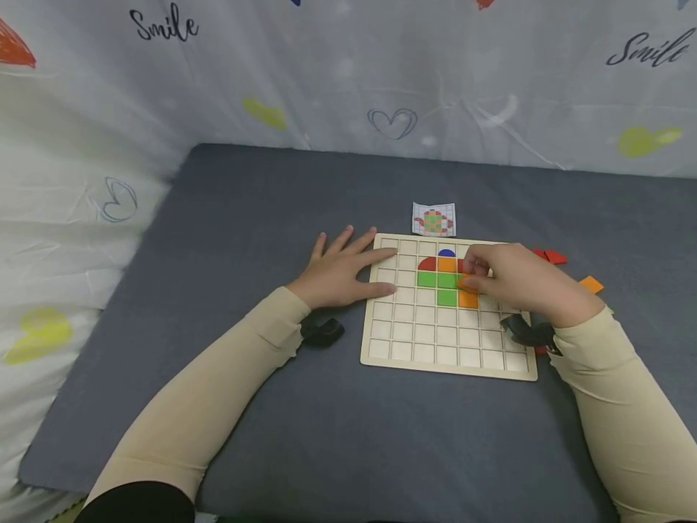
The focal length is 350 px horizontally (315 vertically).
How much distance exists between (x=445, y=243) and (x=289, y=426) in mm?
350

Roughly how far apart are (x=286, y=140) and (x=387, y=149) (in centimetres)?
18.4

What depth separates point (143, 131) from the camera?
538 millimetres

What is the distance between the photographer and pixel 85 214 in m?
0.45

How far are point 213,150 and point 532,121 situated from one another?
554 mm

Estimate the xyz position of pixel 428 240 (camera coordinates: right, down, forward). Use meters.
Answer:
(0.125, -0.035, 0.530)

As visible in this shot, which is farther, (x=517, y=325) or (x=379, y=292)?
(x=379, y=292)

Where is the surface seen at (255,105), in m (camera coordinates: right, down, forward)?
(-0.147, -0.276, 0.556)

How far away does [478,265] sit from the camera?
0.46 meters

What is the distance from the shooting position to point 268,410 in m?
0.42

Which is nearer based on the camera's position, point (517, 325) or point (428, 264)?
point (517, 325)

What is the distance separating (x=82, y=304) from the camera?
1.582 feet

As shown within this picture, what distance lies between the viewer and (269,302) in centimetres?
41.9

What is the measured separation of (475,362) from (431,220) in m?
0.25

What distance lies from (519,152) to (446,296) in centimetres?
31.5

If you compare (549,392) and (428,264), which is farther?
(428,264)

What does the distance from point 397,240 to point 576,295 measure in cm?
25.7

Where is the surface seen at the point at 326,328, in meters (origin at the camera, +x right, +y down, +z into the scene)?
(-0.028, 0.096, 0.442)

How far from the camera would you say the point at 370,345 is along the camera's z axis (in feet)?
1.49

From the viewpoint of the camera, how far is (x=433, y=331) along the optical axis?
18.19 inches

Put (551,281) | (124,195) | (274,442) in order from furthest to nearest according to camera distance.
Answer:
(124,195) → (274,442) → (551,281)

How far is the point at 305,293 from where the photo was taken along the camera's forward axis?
42.7 centimetres

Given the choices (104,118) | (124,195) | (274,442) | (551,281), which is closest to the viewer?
(551,281)
